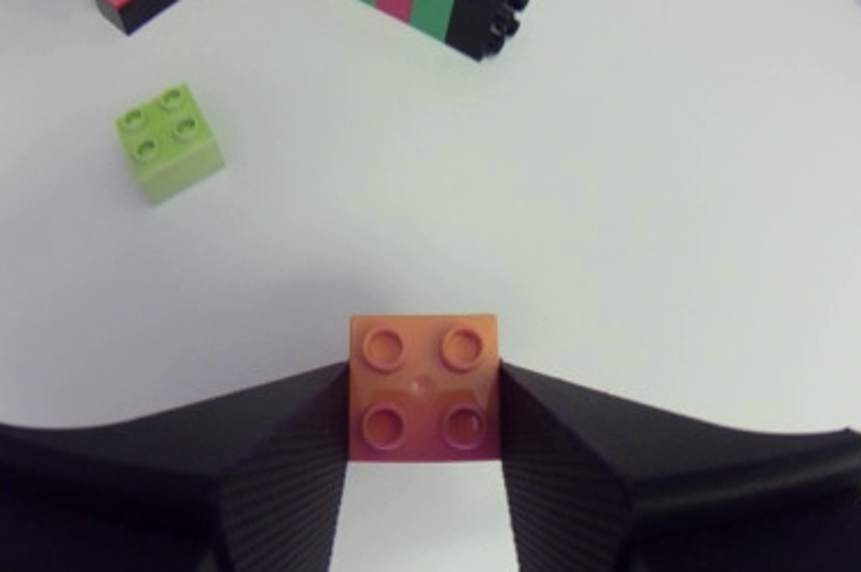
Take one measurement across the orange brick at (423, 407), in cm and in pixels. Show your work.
Real span ≈ 3.2 cm
Opposite edges: (423, 316), (423, 461)
Apparent span = 461 - 316 = 145 px
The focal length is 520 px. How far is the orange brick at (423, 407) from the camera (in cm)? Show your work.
Depth = focal length * real span / apparent span = 520 * 3.2 / 145 = 11.5 cm
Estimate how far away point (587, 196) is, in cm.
19.9
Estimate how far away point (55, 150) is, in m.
0.17
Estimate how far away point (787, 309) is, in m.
0.19
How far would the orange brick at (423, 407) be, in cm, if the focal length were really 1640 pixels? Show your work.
Depth = focal length * real span / apparent span = 1640 * 3.2 / 145 = 36.2 cm
